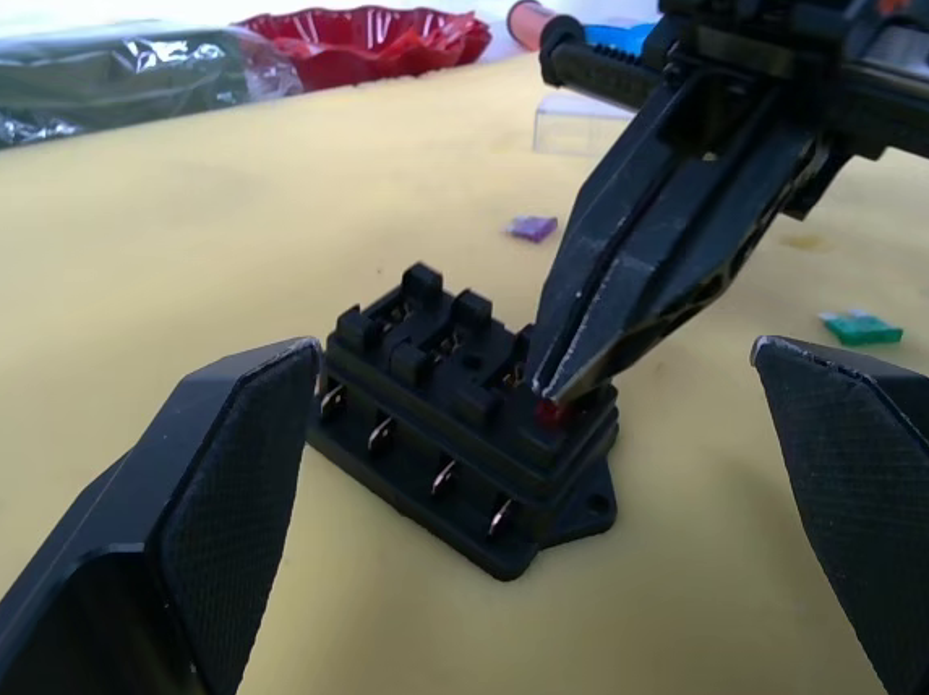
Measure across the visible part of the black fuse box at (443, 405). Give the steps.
Actual size ≈ 8.0 cm
Edges: (334, 330), (612, 522)
Apparent size = √((612 − 334)² + (522 − 330)²) = 338 px
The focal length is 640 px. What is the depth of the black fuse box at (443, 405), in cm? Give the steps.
Distance from the camera = focal length × actual size ÷ apparent size = 640 × 8.0 ÷ 338 = 15.1 cm
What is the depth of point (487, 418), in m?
0.137
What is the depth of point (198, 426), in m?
0.068
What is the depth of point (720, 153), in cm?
12.4
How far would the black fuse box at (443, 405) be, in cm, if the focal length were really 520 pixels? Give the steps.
Distance from the camera = focal length × actual size ÷ apparent size = 520 × 8.0 ÷ 338 = 12.3 cm
